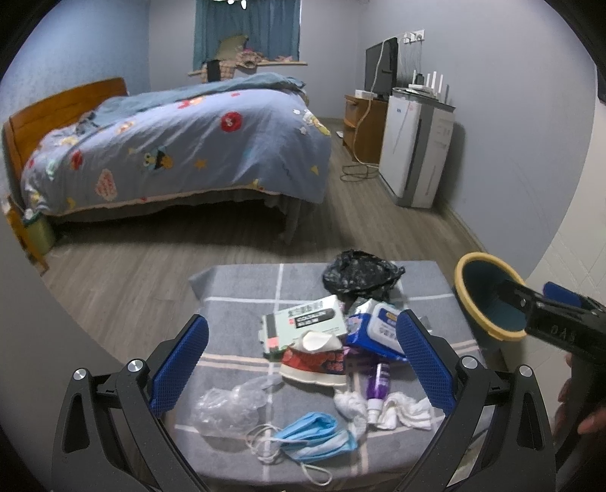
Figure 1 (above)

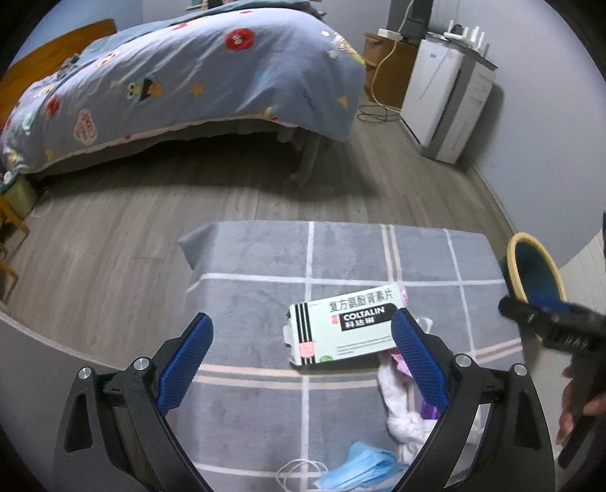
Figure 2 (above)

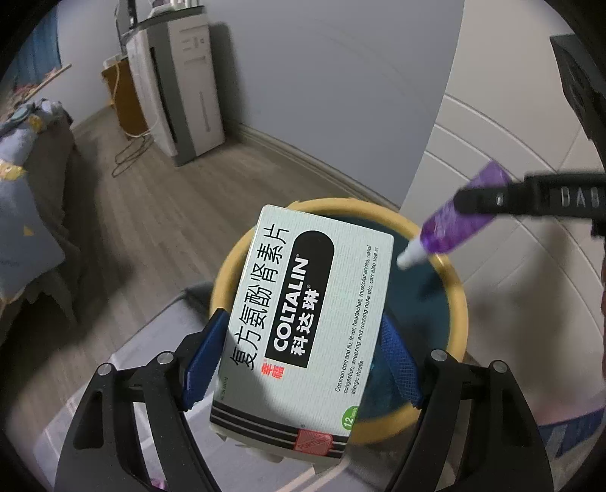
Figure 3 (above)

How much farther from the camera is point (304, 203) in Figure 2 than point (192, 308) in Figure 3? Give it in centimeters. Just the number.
45.7
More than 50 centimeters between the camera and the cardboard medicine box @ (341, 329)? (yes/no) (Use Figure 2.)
No
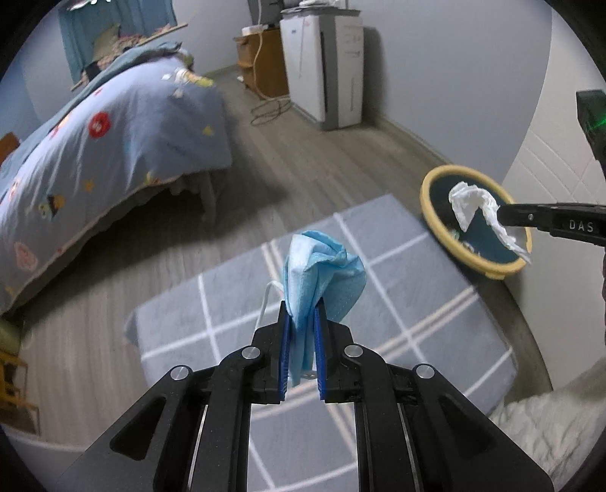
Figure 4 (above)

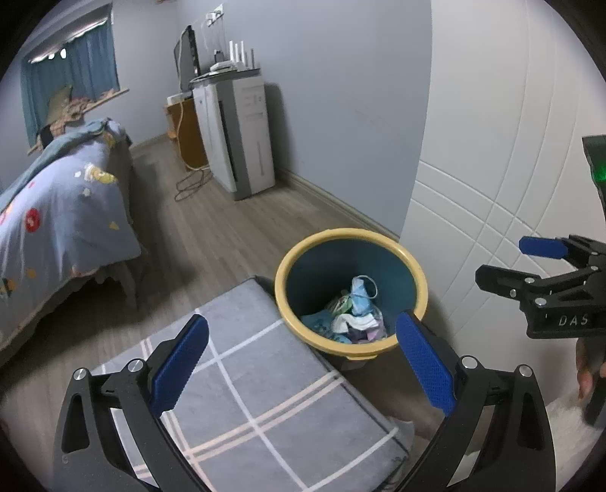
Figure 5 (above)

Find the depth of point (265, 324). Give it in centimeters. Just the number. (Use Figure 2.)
26.2
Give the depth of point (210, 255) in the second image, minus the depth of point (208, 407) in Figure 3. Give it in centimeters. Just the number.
13.3
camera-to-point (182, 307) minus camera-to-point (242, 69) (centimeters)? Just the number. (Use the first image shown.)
-167.9
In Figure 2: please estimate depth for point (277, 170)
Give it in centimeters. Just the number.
76.6
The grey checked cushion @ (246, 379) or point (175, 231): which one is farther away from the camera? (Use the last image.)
point (175, 231)
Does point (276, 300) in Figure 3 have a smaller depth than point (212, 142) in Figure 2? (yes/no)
Yes
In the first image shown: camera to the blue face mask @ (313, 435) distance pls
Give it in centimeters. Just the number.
21.7
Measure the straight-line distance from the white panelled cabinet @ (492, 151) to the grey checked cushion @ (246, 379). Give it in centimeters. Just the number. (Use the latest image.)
51.6
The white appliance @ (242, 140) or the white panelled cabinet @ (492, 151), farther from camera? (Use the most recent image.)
white appliance
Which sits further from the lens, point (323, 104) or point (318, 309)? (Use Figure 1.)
point (323, 104)
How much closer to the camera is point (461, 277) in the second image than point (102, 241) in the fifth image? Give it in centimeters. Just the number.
17.3
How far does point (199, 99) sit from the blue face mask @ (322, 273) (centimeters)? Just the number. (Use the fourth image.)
60.3
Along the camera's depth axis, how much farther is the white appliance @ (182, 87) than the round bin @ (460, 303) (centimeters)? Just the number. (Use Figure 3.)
35.7
